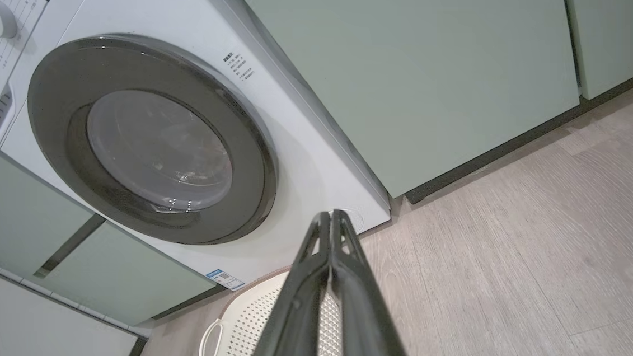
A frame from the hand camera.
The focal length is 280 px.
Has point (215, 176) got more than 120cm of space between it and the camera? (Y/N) N
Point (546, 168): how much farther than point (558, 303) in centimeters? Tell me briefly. Looks like 15.9cm.
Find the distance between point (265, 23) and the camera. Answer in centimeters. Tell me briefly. About 43.0cm from the camera.
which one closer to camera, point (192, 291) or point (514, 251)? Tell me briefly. The closer one is point (514, 251).
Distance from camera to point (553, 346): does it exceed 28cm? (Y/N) Y
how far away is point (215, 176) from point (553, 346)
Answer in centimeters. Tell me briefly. Just about 68.9cm.
